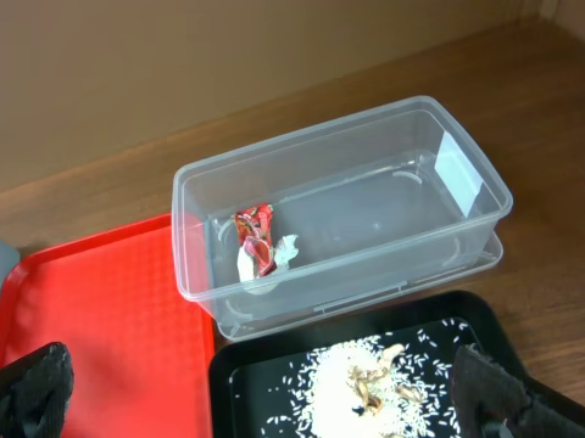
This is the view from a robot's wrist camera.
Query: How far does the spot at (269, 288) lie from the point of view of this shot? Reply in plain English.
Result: It's about 377 mm away.
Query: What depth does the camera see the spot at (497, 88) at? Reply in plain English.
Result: 605 mm.
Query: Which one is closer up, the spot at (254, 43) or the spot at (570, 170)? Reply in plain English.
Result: That's the spot at (570, 170).
